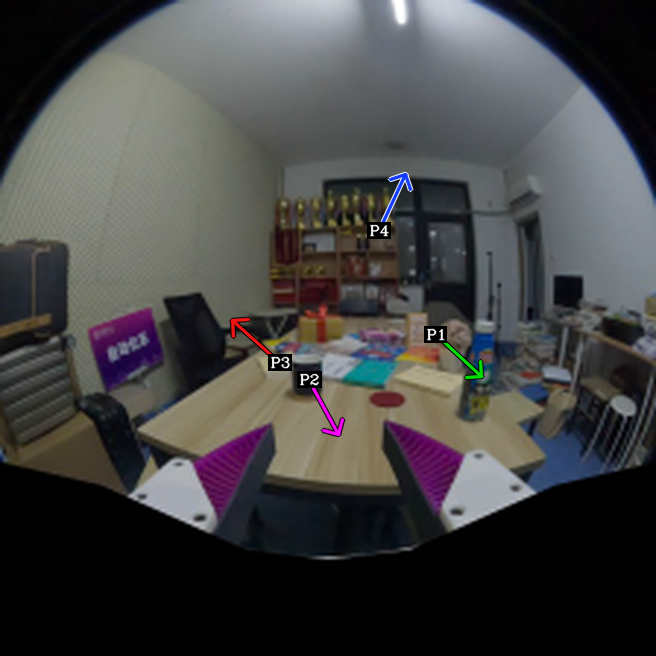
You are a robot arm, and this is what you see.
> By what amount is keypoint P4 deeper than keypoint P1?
From the viewpoint, keypoint P4 is farther than keypoint P1 by approximately 2.87 m.
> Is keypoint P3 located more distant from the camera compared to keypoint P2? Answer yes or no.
Yes.
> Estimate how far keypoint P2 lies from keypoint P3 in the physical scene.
The 3D distance between keypoint P3 and keypoint P2 comes to 2.53 m.
